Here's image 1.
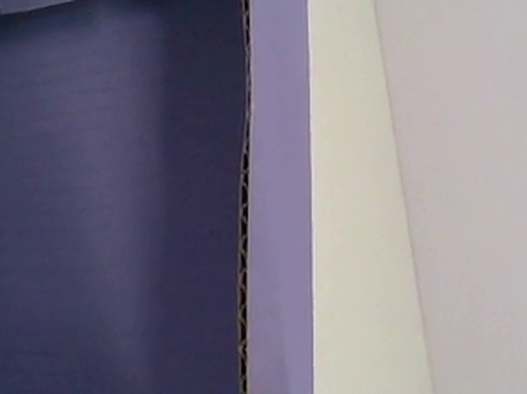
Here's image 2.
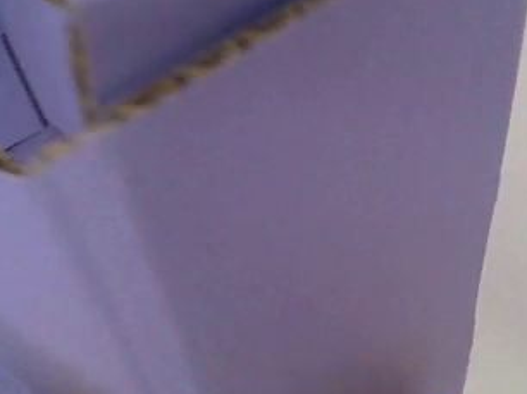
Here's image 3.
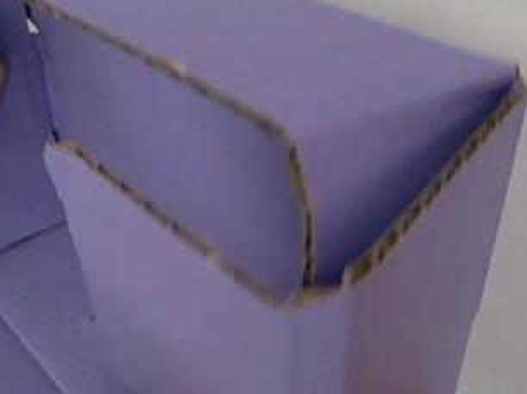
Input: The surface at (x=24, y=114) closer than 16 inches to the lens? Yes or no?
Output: Yes
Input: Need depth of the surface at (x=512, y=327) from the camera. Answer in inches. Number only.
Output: 10.3
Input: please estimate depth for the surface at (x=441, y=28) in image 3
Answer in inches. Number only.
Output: 12.6
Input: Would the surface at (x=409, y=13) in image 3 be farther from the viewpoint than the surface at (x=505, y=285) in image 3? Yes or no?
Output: Yes
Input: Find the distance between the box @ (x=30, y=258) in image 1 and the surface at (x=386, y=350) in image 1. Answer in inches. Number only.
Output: 14.2
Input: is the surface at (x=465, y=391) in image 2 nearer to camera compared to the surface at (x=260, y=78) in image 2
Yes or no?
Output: No
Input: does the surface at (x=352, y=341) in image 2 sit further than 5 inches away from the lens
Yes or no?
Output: No
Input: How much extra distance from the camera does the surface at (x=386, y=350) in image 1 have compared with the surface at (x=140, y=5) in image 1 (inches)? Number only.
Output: 12.7
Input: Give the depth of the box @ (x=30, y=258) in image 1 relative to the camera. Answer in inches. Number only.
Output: 6.0
